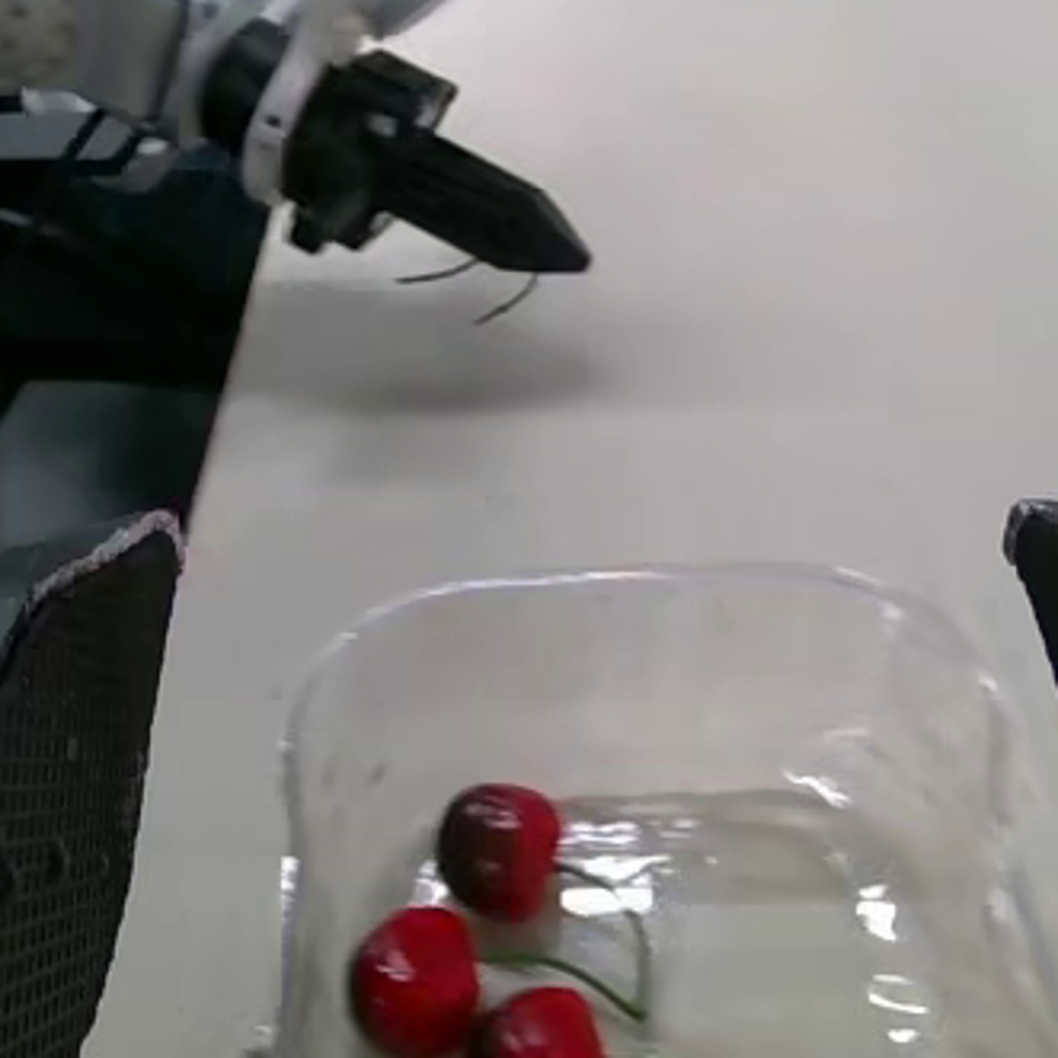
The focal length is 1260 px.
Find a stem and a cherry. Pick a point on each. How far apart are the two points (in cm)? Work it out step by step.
Stem: at (573, 874), depth ≈ 31.2 cm
Cherry: at (410, 970), depth ≈ 27.8 cm
Offset in the image plane ≈ 4.0 cm
Depth offset = 31.2 - 27.8 = 3.4 cm
Straight-line distance = √(offset in the image plane² + depth offset²) = √(4.0² + 3.4²) = 5.2 cm
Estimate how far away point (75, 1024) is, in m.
0.075
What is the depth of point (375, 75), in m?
0.414
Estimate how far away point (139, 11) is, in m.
0.411
